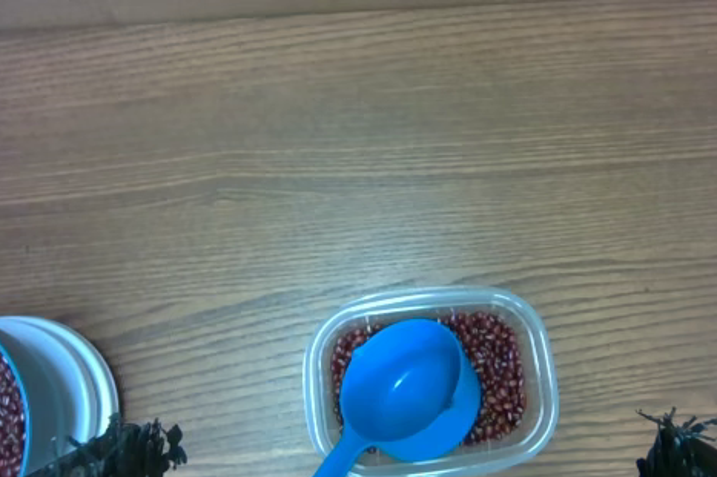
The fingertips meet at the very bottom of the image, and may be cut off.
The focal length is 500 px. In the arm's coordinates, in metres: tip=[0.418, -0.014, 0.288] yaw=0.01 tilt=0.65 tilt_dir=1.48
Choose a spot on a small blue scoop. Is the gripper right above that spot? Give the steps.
Small blue scoop: at (410, 388)
Spot straight below the gripper: (383, 407)
Error right in the picture ≈ 0.015 m
Error up in the picture ≈ 0.010 m
Picture right, in the arm's axes = (cos(yaw), sin(yaw)) = (cos(0.01), sin(0.01)) = (1.000, 0.010)
Picture up, in the arm's axes = (-sin(yaw), cos(yaw)) = (-0.010, 1.000)
Move = error right × picture right + error up × picture up = 0.015 × (1.000, 0.010) + 0.010 × (-0.010, 1.000) = (0.015, 0.010) m
Target = tip + move = (0.418, -0.014) + (0.015, 0.010) = (0.433, -0.004) m
Length of the move = √(0.015² + 0.010²) = 0.018 m
Lined up (within 0.02 m)? 0.018 < 0.02, so yes
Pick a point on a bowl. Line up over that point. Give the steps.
Bowl: at (387, 307)
Spot straight below the gripper: (383, 407)
Error right in the picture ≈ 0.003 m
Error up in the picture ≈ 0.062 m
Picture right, in the arm's axes = (cos(yaw), sin(yaw)) = (cos(0.01), sin(0.01)) = (1.000, 0.010)
Picture up, in the arm's axes = (-sin(yaw), cos(yaw)) = (-0.010, 1.000)
Move = error right × picture right + error up × picture up = 0.003 × (1.000, 0.010) + 0.062 × (-0.010, 1.000) = (0.002, 0.062) m
Target = tip + move = (0.418, -0.014) + (0.002, 0.062) = (0.420, 0.048) m
Length of the move = √(0.002² + 0.062²) = 0.062 m
Lined up before the move (within 0.02 m)? 0.062 ≥ 0.02, so no
